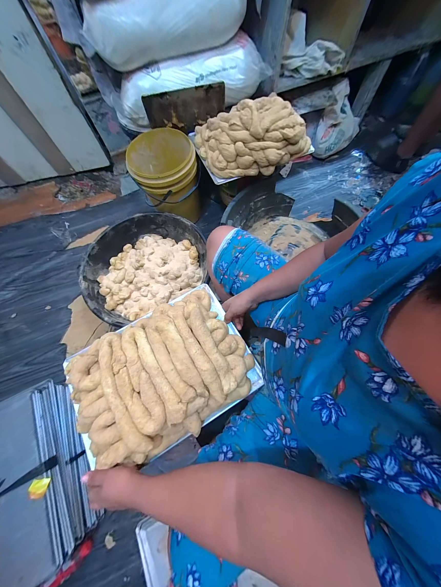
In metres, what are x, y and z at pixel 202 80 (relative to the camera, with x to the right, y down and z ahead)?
(-0.072, -0.855, 0.745)

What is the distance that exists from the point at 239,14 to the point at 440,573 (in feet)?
4.33

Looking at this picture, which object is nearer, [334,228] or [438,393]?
[438,393]

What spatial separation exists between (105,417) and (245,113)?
993 mm

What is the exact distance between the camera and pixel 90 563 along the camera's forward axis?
0.57m

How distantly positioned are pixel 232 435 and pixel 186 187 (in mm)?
915

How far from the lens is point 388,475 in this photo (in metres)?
0.15

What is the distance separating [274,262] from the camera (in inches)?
20.43

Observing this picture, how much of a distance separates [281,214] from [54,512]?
139.6 centimetres

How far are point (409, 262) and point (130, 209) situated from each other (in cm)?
127.3

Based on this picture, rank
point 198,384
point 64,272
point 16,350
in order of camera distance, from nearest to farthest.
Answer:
point 198,384 < point 16,350 < point 64,272

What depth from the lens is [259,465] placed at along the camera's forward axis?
285 mm

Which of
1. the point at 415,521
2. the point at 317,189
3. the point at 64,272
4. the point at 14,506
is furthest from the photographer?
the point at 317,189

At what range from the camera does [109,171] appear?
1268 millimetres

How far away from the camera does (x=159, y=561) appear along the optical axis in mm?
491

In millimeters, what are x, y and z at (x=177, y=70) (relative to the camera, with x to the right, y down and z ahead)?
(-164, -860, 714)

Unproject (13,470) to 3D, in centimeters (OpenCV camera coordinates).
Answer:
(-58.7, 50.3, 52.7)

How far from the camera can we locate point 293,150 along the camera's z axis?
71.9cm

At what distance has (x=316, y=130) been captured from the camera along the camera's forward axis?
1.04 metres

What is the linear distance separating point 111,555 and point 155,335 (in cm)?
76.0

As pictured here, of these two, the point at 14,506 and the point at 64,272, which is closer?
the point at 14,506

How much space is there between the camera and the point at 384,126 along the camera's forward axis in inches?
44.78

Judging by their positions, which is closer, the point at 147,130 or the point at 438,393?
the point at 438,393
